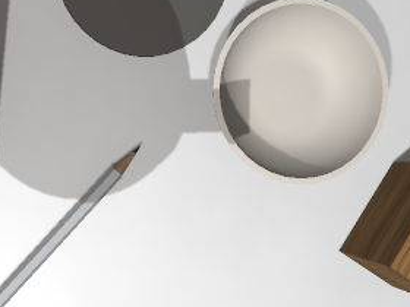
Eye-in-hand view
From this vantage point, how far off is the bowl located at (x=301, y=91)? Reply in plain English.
The bowl located at (x=301, y=91) sits 35.5 cm from the camera.
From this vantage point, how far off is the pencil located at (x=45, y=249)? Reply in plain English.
The pencil located at (x=45, y=249) sits 31.8 cm from the camera.
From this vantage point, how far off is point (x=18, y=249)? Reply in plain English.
Point (x=18, y=249) sits 32.2 cm from the camera.
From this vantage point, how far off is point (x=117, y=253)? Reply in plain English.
Point (x=117, y=253) sits 33.4 cm from the camera.
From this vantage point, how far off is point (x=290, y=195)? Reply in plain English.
Point (x=290, y=195) sits 35.8 cm from the camera.
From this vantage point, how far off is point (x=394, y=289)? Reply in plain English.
Point (x=394, y=289) sits 37.4 cm from the camera.
